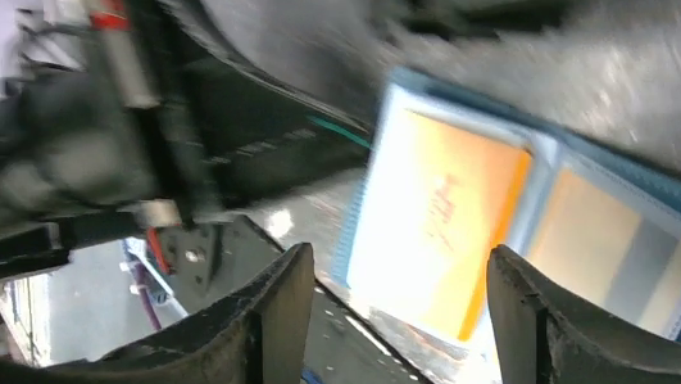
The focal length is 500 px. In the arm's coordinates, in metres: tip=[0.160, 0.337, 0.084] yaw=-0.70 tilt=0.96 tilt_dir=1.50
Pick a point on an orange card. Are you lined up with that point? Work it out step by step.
Orange card: pixel (440, 215)
Spot straight below the gripper: (497, 223)
Offset right in the image ≈ -0.023 m
Offset up in the image ≈ 0.002 m
Image right, in the arm's axes = (cos(yaw), sin(yaw)) = (cos(-0.70), sin(-0.70)) = (0.765, -0.644)
Image up, in the arm's axes = (-sin(yaw), cos(yaw)) = (0.644, 0.765)
Move = offset right × image right + offset up × image up = -0.023 × (0.765, -0.644) + 0.002 × (0.644, 0.765) = (-0.016, 0.016) m
New position = tip + move = (0.160, 0.337) + (-0.016, 0.016) = (0.144, 0.353) m
Length of the move = √((-0.016)² + 0.016²) = 0.023 m
Lined up (within 0.02 m)? 0.023 ≥ 0.02, so no
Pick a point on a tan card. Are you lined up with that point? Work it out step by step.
Tan card: pixel (613, 247)
Spot straight below the gripper: (497, 223)
Offset right in the image ≈ 0.042 m
Offset up in the image ≈ -0.004 m
Image right, in the arm's axes = (cos(yaw), sin(yaw)) = (cos(-0.70), sin(-0.70)) = (0.765, -0.644)
Image up, in the arm's axes = (-sin(yaw), cos(yaw)) = (0.644, 0.765)
Move = offset right × image right + offset up × image up = 0.042 × (0.765, -0.644) + (-0.004) × (0.644, 0.765) = (0.030, -0.030) m
New position = tip + move = (0.160, 0.337) + (0.030, -0.030) = (0.190, 0.307) m
Length of the move = √(0.030² + (-0.030)²) = 0.042 m
Lined up (within 0.02 m)? 0.042 ≥ 0.02, so no
